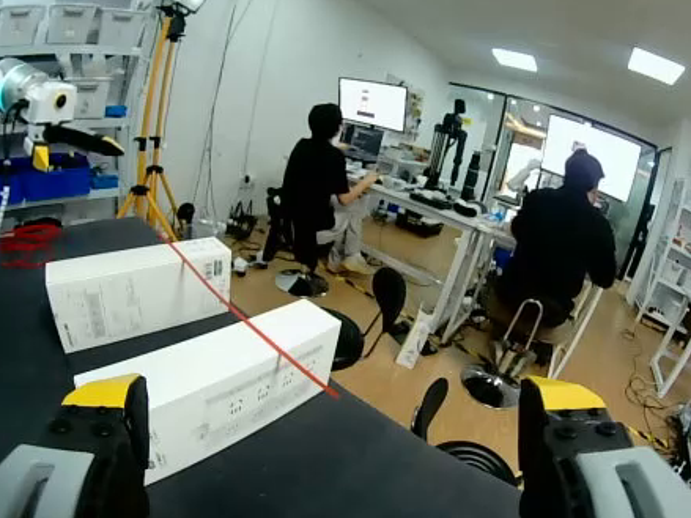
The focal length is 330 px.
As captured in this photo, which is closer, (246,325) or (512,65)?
(246,325)

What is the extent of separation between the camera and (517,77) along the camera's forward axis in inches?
171.62

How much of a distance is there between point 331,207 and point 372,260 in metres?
0.842

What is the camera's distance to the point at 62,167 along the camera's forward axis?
1298 millimetres

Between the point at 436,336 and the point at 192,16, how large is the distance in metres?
2.888

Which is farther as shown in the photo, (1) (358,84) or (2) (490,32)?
(2) (490,32)

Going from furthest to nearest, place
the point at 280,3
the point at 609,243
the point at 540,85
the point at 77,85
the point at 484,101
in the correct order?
the point at 484,101 > the point at 540,85 > the point at 280,3 > the point at 77,85 > the point at 609,243

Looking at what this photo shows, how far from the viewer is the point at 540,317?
1.180 meters

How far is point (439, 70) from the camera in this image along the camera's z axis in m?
5.013

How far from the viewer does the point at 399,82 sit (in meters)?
4.245

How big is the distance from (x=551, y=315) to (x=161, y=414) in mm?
1385

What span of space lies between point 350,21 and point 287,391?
12.892ft

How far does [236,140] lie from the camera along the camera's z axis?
2703 mm

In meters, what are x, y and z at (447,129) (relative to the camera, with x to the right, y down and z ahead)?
(1.242, -1.533, 3.642)

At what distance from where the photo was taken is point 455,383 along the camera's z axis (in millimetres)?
1598

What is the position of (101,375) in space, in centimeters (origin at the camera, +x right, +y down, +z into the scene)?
(-19.7, 9.9, 20.5)

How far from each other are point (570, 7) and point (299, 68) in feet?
8.722

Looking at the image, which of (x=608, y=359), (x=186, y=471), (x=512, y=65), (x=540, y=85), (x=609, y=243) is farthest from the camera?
(x=540, y=85)

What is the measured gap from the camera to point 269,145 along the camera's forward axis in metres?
3.026

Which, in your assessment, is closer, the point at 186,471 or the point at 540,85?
the point at 186,471

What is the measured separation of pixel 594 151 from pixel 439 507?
6.374 ft

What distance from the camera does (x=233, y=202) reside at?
2.960m

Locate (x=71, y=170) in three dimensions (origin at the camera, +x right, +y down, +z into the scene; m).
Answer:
(-1.451, -0.443, 1.267)
